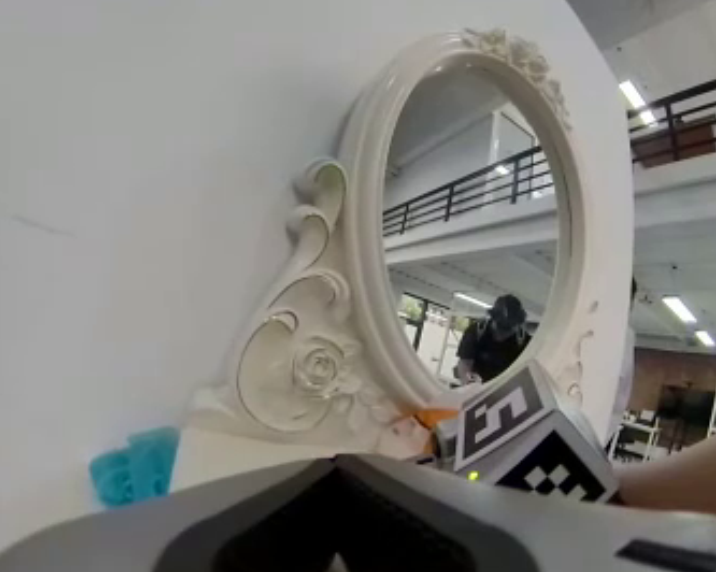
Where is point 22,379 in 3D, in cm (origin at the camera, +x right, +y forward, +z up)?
(-34.7, 22.6, -9.5)

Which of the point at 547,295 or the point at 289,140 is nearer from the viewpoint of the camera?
the point at 289,140

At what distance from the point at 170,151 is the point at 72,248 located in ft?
0.482

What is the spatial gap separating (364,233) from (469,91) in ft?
1.166

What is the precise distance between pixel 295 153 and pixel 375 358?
0.260m

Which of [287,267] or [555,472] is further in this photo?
[287,267]

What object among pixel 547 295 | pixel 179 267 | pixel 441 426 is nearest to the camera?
pixel 441 426

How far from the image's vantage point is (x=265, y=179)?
0.350 meters

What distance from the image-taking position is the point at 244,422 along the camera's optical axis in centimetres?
31.6

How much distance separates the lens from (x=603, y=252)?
676 millimetres

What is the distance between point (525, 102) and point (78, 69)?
0.703 metres

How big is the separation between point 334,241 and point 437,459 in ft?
0.810

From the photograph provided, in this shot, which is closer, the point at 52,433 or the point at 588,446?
the point at 588,446

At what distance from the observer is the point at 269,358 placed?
327 millimetres

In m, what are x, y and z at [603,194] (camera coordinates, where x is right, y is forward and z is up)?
(0.603, 0.703, 0.227)

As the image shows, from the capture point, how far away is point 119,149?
0.277 metres

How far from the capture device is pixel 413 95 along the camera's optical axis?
0.439 metres

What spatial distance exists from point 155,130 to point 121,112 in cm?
4.5

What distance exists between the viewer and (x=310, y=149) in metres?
0.373

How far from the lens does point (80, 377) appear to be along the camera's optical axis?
25.6cm

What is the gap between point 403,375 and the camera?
390 mm

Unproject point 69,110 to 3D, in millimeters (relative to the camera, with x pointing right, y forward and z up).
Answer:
(-303, 249, 198)

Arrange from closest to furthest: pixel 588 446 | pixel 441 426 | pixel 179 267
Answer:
pixel 588 446
pixel 441 426
pixel 179 267
